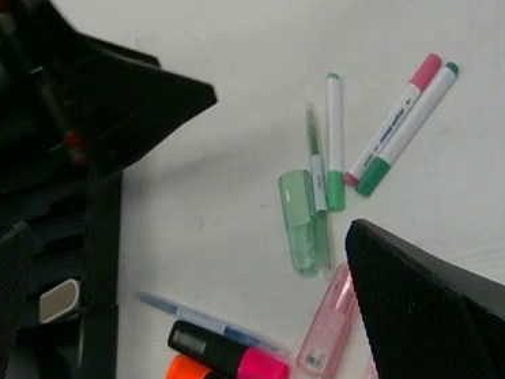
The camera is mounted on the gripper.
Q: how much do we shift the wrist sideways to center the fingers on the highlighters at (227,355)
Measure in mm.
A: right: 26
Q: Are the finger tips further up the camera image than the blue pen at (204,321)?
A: yes
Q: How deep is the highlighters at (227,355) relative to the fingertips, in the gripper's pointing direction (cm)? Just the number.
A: 6
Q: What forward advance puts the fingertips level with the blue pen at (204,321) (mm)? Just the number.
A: 93
